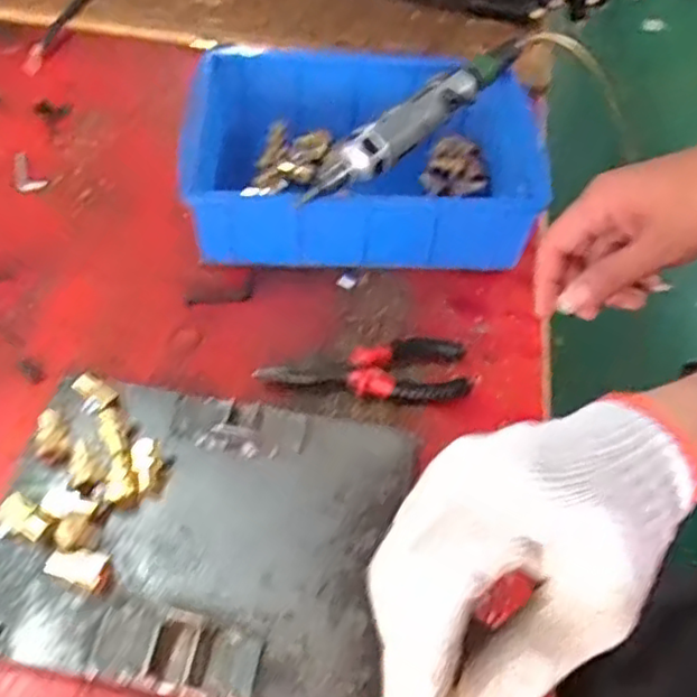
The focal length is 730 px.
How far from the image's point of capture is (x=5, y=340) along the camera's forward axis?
1.848 feet

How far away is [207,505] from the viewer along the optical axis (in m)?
0.480

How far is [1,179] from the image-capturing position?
26.32 inches

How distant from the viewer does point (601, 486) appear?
0.259 metres

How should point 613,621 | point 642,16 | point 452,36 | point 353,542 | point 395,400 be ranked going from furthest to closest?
1. point 642,16
2. point 452,36
3. point 395,400
4. point 353,542
5. point 613,621

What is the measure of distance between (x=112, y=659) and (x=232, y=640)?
6.8 centimetres

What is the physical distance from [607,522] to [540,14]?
770mm

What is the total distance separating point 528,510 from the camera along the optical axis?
0.806 ft

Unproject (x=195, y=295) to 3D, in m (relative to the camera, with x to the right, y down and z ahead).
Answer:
(-0.126, -0.044, 0.603)

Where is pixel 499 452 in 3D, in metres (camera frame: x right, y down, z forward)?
(0.056, 0.038, 0.271)

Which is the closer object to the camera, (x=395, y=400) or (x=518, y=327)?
(x=395, y=400)

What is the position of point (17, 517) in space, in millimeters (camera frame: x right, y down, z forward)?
(-204, 104, 451)

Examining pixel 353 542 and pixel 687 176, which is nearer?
pixel 687 176

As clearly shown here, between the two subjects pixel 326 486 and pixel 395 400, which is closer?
pixel 326 486

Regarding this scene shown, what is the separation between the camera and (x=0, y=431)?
51.0cm

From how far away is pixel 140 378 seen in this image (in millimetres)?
554

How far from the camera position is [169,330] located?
22.83 inches

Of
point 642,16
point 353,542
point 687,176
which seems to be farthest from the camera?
point 642,16

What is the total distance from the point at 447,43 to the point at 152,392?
572 mm

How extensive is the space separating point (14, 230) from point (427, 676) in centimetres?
54.4

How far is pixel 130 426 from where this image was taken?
19.59 inches

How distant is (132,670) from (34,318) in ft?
0.954

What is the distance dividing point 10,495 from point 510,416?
350 mm
